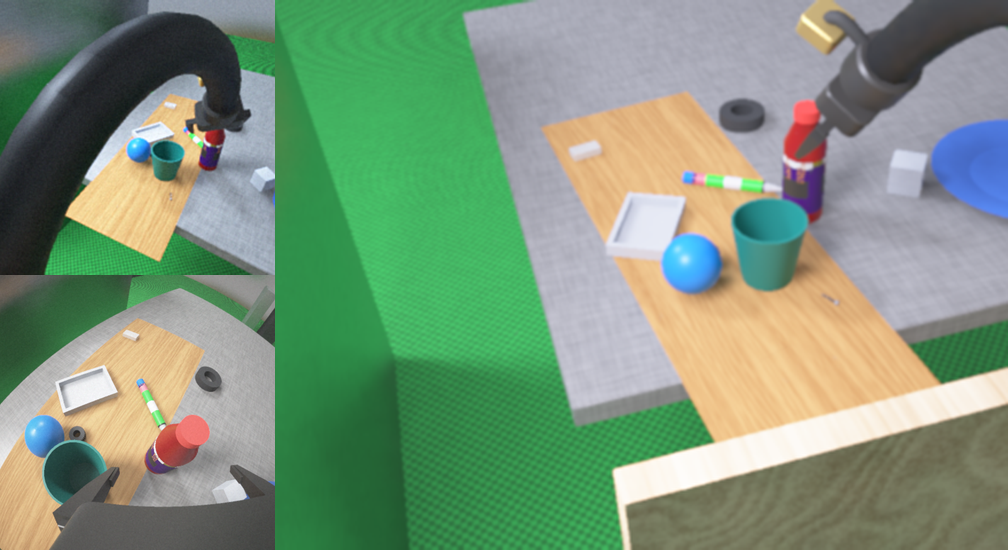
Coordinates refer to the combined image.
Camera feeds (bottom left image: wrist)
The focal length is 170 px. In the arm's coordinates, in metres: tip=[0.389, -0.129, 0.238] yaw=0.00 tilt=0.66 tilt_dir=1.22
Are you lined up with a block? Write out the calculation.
Block: at (229, 492)
Where the gripper would land if lowered vertically: (146, 482)
Error right in the picture ≈ 0.131 m
Error up in the picture ≈ -0.024 m
Picture right, in the arm's axes = (cos(yaw), sin(yaw)) = (cos(0.00), sin(0.00)) = (1.000, 0.000)
Picture up, in the arm's axes = (-sin(yaw), cos(yaw)) = (0.000, 1.000)
Move = error right × picture right + error up × picture up = 0.131 × (1.000, 0.000) + (-0.024) × (0.000, 1.000) = (0.131, -0.024) m
New position = tip + move = (0.389, -0.129) + (0.131, -0.024) = (0.520, -0.153) m
Distance to move = √(0.131² + (-0.024)²) = 0.133 m
Lined up (within 0.02 m)? 0.133 ≥ 0.02, so no
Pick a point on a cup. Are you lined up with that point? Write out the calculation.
Cup: at (70, 469)
Where the gripper would land if lowered vertically: (146, 482)
Error right in the picture ≈ -0.124 m
Error up in the picture ≈ 0.007 m
Picture right, in the arm's axes = (cos(yaw), sin(yaw)) = (cos(0.00), sin(0.00)) = (1.000, 0.000)
Picture up, in the arm's axes = (-sin(yaw), cos(yaw)) = (0.000, 1.000)
Move = error right × picture right + error up × picture up = -0.124 × (1.000, 0.000) + 0.007 × (0.000, 1.000) = (-0.124, 0.007) m
New position = tip + move = (0.389, -0.129) + (-0.124, 0.007) = (0.265, -0.122) m
Distance to move = √((-0.124)² + 0.007²) = 0.124 m
Lined up (within 0.02 m)? 0.124 ≥ 0.02, so no
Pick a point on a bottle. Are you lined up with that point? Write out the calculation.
Bottle: at (176, 444)
Where the gripper would land if lowered vertically: (146, 482)
Error right in the picture ≈ 0.008 m
Error up in the picture ≈ 0.029 m
Picture right, in the arm's axes = (cos(yaw), sin(yaw)) = (cos(0.00), sin(0.00)) = (1.000, 0.000)
Picture up, in the arm's axes = (-sin(yaw), cos(yaw)) = (0.000, 1.000)
Move = error right × picture right + error up × picture up = 0.008 × (1.000, 0.000) + 0.029 × (0.000, 1.000) = (0.008, 0.029) m
New position = tip + move = (0.389, -0.129) + (0.008, 0.029) = (0.397, -0.100) m
Distance to move = √(0.008² + 0.029²) = 0.030 m
Lined up (within 0.02 m)? 0.030 ≥ 0.02, so no
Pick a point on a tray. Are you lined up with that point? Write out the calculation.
Tray: at (85, 390)
Where the gripper would land if lowered vertically: (146, 482)
Error right in the picture ≈ -0.129 m
Error up in the picture ≈ 0.157 m
Picture right, in the arm's axes = (cos(yaw), sin(yaw)) = (cos(0.00), sin(0.00)) = (1.000, 0.000)
Picture up, in the arm's axes = (-sin(yaw), cos(yaw)) = (0.000, 1.000)
Move = error right × picture right + error up × picture up = -0.129 × (1.000, 0.000) + 0.157 × (0.000, 1.000) = (-0.129, 0.157) m
New position = tip + move = (0.389, -0.129) + (-0.129, 0.157) = (0.260, 0.028) m
Distance to move = √((-0.129)² + 0.157²) = 0.203 m
Lined up (within 0.02 m)? 0.203 ≥ 0.02, so no
